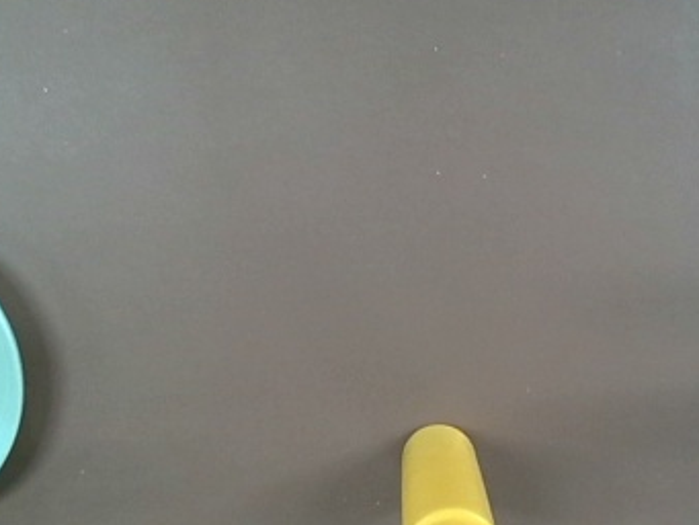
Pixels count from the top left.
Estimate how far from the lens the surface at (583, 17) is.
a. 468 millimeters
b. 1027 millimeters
a
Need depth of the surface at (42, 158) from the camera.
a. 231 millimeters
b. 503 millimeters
b
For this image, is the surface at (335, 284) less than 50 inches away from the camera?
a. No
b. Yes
b
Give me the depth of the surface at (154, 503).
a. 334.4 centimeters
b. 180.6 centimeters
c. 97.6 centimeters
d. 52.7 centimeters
d
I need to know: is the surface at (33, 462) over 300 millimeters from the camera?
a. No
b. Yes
b
